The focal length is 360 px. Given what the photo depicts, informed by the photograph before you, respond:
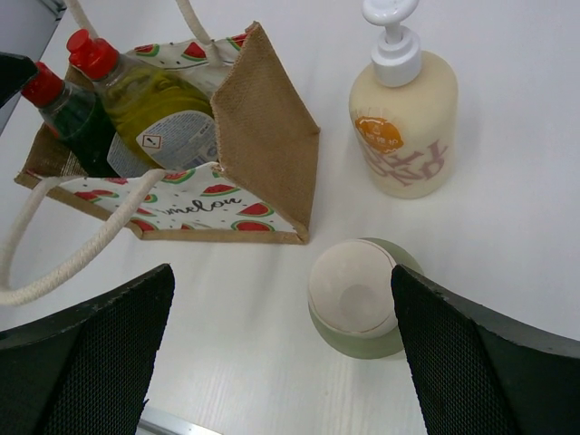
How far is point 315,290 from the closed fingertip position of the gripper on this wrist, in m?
0.038

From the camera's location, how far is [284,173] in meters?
0.335

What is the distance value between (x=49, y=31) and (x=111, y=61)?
0.761 metres

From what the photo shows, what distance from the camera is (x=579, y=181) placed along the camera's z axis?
29.1 centimetres

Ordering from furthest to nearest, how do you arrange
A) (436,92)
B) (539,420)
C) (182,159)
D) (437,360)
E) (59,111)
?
(182,159) > (59,111) > (436,92) > (437,360) > (539,420)

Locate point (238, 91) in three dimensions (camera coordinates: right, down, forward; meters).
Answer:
(-0.039, -0.098, 0.269)

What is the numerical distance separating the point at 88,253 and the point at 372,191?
0.253m

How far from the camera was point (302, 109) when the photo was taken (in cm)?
35.6

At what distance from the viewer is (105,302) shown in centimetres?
9.9

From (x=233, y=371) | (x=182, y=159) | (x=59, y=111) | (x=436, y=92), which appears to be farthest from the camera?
(x=182, y=159)

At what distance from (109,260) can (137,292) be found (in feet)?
1.252

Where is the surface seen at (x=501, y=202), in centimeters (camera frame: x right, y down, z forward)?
(18.4, -1.6, 30.7)

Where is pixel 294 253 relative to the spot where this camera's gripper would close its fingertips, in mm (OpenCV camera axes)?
(8, 13, 211)

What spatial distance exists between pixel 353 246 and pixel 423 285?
2.57 inches

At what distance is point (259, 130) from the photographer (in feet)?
0.987

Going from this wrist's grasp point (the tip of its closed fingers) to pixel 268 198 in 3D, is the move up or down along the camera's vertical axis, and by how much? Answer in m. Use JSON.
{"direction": "up", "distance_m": 0.037}

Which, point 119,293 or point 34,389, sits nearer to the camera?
point 34,389

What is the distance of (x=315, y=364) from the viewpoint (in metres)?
0.314

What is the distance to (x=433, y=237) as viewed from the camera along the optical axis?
1.039ft

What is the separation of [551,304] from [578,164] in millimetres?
122

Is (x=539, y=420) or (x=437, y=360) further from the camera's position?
(x=437, y=360)

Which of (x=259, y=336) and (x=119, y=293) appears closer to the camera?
(x=119, y=293)

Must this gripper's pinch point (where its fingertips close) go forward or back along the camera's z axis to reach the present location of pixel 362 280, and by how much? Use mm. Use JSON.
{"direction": "forward", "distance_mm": 23}

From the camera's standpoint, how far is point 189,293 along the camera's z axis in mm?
387

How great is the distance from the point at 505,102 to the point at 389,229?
16.6 centimetres

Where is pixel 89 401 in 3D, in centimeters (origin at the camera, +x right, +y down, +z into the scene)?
(-4.9, 4.4, 8.5)

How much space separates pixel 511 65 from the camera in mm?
347
